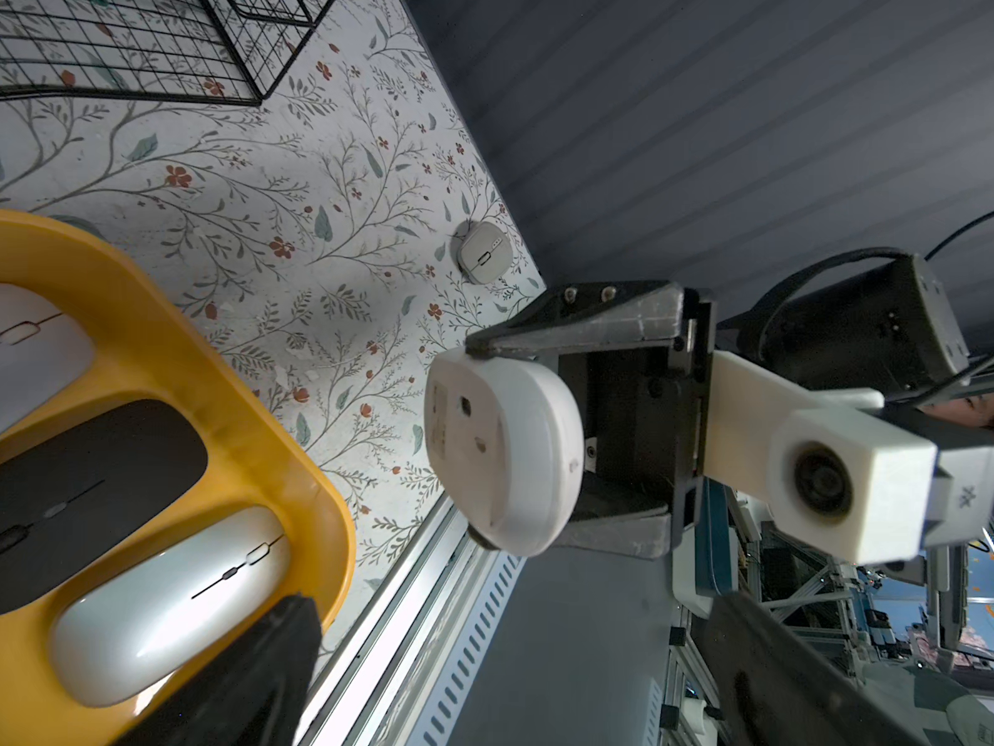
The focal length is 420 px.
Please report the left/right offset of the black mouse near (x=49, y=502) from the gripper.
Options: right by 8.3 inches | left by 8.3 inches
left by 8.3 inches
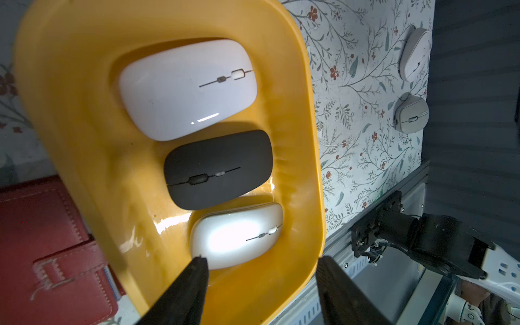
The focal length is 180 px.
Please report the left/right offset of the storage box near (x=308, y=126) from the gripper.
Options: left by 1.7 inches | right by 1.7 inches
right by 1.7 inches
